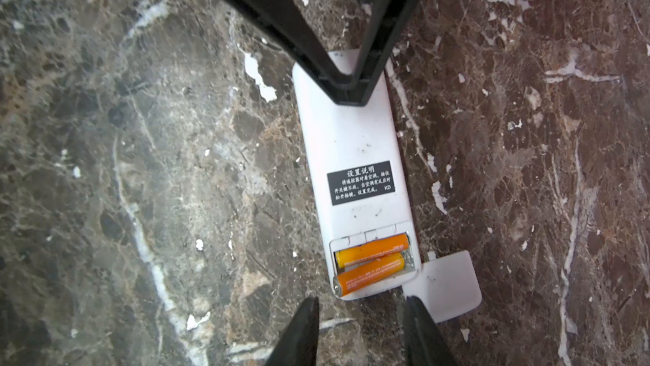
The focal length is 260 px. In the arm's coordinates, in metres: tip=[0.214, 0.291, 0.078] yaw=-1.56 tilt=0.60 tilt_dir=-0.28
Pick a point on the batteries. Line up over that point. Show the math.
Batteries: pixel (370, 260)
Going straight down, the gripper lands at: (339, 273)
Error right in the image ≈ 0.018 m
Error up in the image ≈ 0.004 m
Image right, in the arm's axes = (cos(yaw), sin(yaw)) = (cos(-1.56), sin(-1.56)) = (0.011, -1.000)
Image up, in the arm's axes = (-sin(yaw), cos(yaw)) = (1.000, 0.011)
Move = error right · image right + error up · image up = 0.018 · (0.011, -1.000) + 0.004 · (1.000, 0.011) = (0.004, -0.018) m
Target = tip + move = (0.214, 0.291) + (0.004, -0.018) = (0.218, 0.273) m
Length of the move = √(0.004² + (-0.018)²) = 0.018 m
Lined up already (within 0.02 m)? 0.018 < 0.02, so yes
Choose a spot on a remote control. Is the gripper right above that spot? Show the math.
Remote control: pixel (356, 140)
Going straight down, the gripper lands at: (339, 273)
Error right in the image ≈ 0.010 m
Error up in the image ≈ 0.068 m
Image right, in the arm's axes = (cos(yaw), sin(yaw)) = (cos(-1.56), sin(-1.56)) = (0.011, -1.000)
Image up, in the arm's axes = (-sin(yaw), cos(yaw)) = (1.000, 0.011)
Move = error right · image right + error up · image up = 0.010 · (0.011, -1.000) + 0.068 · (1.000, 0.011) = (0.068, -0.009) m
Target = tip + move = (0.214, 0.291) + (0.068, -0.009) = (0.282, 0.282) m
Length of the move = √(0.068² + (-0.009)²) = 0.069 m
Lined up (within 0.02 m)? 0.069 ≥ 0.02, so no
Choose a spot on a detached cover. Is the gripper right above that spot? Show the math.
Detached cover: pixel (444, 286)
Going straight down, the gripper lands at: (339, 273)
Error right in the image ≈ 0.069 m
Error up in the image ≈ -0.016 m
Image right, in the arm's axes = (cos(yaw), sin(yaw)) = (cos(-1.56), sin(-1.56)) = (0.011, -1.000)
Image up, in the arm's axes = (-sin(yaw), cos(yaw)) = (1.000, 0.011)
Move = error right · image right + error up · image up = 0.069 · (0.011, -1.000) + (-0.016) · (1.000, 0.011) = (-0.015, -0.069) m
Target = tip + move = (0.214, 0.291) + (-0.015, -0.069) = (0.199, 0.222) m
Length of the move = √((-0.015)² + (-0.069)²) = 0.071 m
Lined up (within 0.02 m)? 0.071 ≥ 0.02, so no
